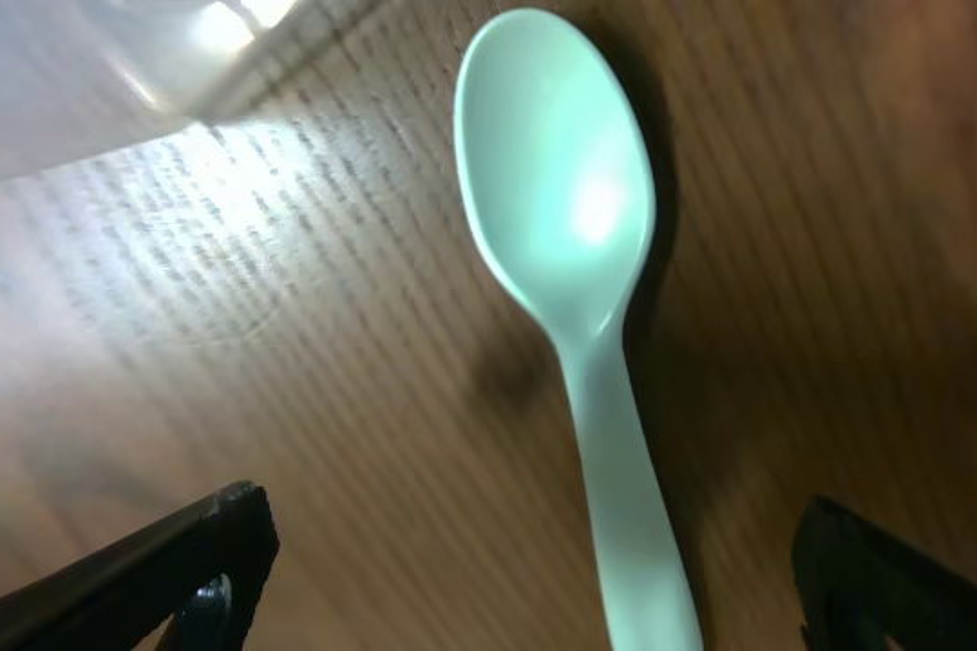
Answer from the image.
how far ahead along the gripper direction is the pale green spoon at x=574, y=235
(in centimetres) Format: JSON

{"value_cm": 3.0}

